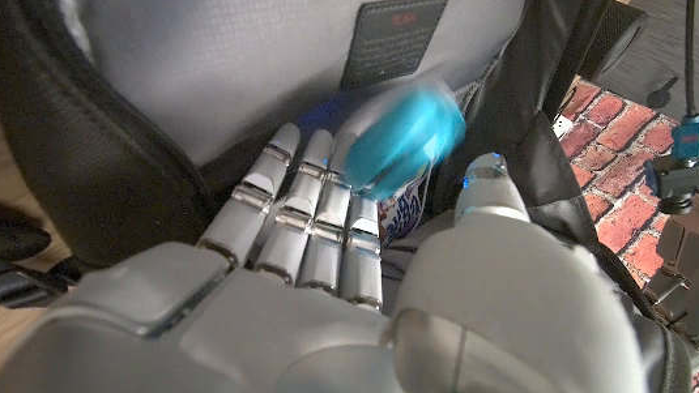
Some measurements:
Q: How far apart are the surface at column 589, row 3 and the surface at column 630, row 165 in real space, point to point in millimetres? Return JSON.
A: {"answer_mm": 751}
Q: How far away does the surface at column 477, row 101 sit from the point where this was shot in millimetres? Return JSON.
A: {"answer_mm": 317}
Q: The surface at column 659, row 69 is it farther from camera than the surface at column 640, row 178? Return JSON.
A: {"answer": true}
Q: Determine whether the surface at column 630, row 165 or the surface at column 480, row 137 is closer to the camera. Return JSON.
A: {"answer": "surface at column 480, row 137"}
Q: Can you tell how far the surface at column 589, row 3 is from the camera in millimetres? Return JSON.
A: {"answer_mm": 253}
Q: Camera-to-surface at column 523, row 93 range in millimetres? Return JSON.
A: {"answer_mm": 302}
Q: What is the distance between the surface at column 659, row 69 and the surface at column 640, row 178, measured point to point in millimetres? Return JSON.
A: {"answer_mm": 1646}
